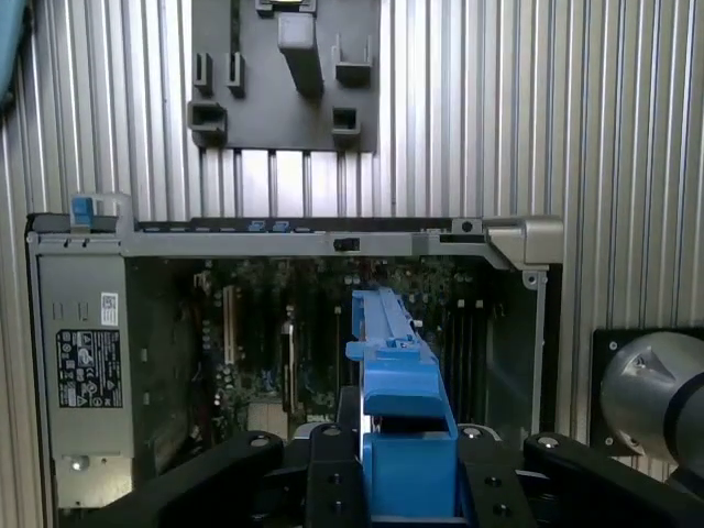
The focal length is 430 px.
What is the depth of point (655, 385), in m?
0.455
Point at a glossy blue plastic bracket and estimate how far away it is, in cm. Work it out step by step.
Location: (409, 466)
Endpoints: (363, 409), (447, 397)
Apparent size = sqrt((447 - 363)^2 + (409 - 397)^2) = 85 px
Real size: about 2.0 cm
Distance = focal length * real size / apparent size = 430 * 2.0 / 85 = 10.1 cm
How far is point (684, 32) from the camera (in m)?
0.488
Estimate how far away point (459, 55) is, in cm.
48.3
